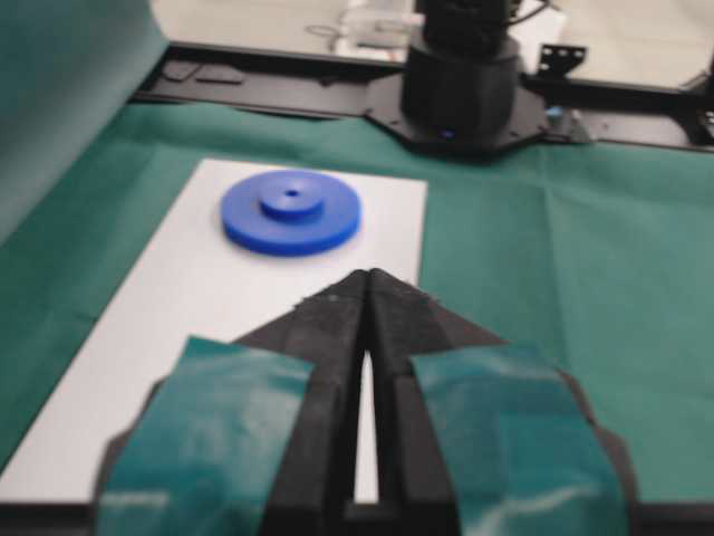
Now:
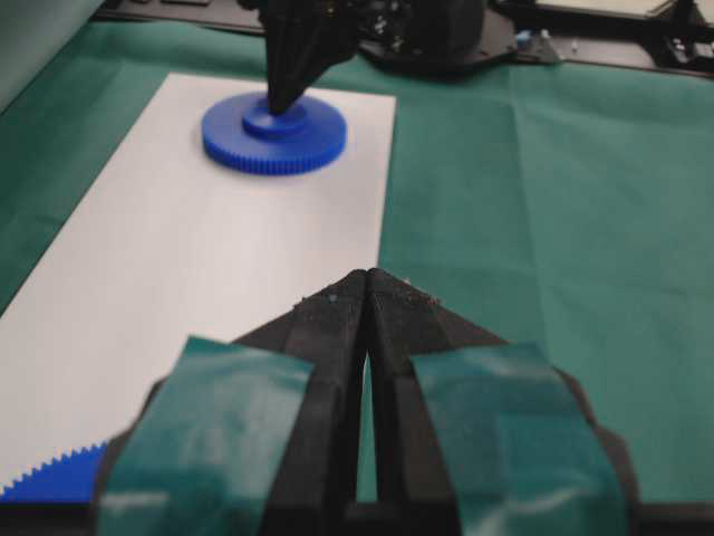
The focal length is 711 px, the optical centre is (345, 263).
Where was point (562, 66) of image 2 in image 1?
[595, 146]
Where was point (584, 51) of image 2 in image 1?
[616, 130]
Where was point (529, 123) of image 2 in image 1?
[561, 207]
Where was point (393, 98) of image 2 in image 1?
[424, 183]
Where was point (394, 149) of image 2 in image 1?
[425, 236]
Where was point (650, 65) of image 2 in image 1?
[685, 143]
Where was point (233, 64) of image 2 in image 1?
[266, 147]
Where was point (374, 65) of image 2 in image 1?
[405, 148]
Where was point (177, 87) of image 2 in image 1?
[212, 172]
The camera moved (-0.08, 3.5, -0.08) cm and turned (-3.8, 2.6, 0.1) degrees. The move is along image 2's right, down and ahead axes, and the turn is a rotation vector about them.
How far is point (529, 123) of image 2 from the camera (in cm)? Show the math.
Same point in image 1: (561, 207)
Lens distortion: small
Without the rotation = (561, 207) rotated by (3.8, -2.6, -0.1) degrees = (528, 160)
Parallax in y = 160 - 123 = 37 px
Pixels from centre = 160 - 263 = -103 px
Depth = (focal length * move down - pixels from centre * move ahead) / parallax = (711 * 3.5 - (-103) * (-0.08)) / 37 = (2488.5 - 8.24) / 37 = 2480.26 / 37 = 67.0 cm
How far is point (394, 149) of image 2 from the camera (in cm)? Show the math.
Same point in image 1: (425, 236)
Lens distortion: small
Without the rotation = (425, 236) rotated by (3.8, -2.6, -0.1) degrees = (393, 189)
Parallax in y = 189 - 149 = 40 px
Pixels from centre = 189 - 263 = -74 px
Depth = (focal length * move down - pixels from centre * move ahead) / parallax = (711 * 3.5 - (-74) * (-0.08)) / 40 = (2488.5 - 5.92) / 40 = 2482.58 / 40 = 62.1 cm
